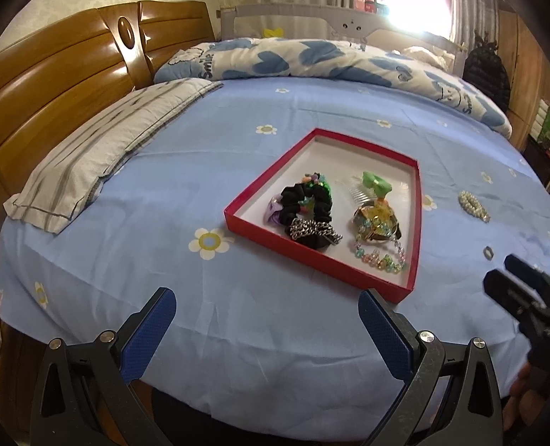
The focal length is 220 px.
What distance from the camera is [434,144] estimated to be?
442 millimetres

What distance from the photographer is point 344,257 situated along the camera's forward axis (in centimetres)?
22.8

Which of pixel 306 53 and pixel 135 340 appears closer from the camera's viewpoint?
pixel 135 340

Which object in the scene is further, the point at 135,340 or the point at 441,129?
the point at 441,129

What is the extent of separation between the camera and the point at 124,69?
23.89 inches

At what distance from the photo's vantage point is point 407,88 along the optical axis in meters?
0.701

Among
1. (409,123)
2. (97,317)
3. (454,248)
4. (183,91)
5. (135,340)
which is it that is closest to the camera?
(135,340)

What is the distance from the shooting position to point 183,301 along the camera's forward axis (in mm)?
191

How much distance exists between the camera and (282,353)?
0.161 m

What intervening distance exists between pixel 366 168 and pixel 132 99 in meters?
0.769

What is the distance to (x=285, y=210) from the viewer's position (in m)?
0.249

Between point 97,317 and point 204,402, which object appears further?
point 97,317

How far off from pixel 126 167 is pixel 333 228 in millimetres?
412

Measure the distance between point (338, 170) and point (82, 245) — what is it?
0.422 m

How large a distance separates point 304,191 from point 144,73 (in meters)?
1.063

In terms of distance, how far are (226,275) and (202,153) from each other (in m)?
0.265

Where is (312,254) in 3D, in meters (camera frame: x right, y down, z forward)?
(0.036, 0.029, 0.202)

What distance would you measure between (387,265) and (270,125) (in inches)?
14.98

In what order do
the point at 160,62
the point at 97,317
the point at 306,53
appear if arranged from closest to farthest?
the point at 97,317 → the point at 306,53 → the point at 160,62

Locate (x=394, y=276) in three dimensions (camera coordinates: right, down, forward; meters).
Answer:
(0.131, 0.057, 0.208)

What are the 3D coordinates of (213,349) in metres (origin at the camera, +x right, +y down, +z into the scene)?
(-0.053, 0.110, 0.162)

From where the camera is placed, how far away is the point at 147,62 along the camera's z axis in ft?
2.405

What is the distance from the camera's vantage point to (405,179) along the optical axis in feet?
1.097
